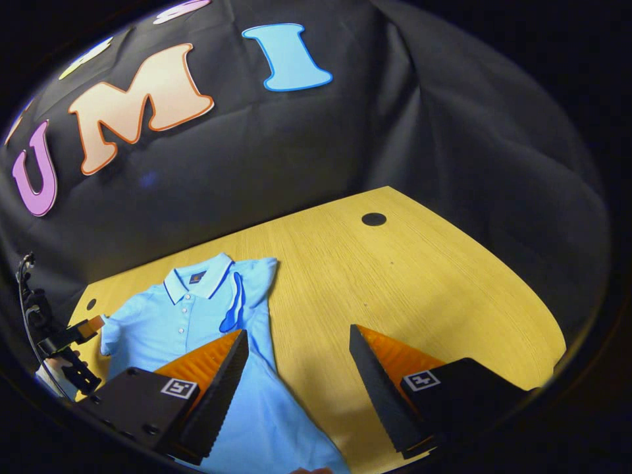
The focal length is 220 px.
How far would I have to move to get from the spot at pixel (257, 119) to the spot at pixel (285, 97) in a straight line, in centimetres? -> 8.9cm
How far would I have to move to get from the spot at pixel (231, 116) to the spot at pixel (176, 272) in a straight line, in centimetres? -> 41.3cm
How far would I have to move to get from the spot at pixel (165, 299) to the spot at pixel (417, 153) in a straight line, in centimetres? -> 83.5cm
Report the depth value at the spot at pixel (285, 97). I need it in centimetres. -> 37.4cm
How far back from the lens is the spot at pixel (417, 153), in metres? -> 0.594m
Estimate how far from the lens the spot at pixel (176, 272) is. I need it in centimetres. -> 38.8cm
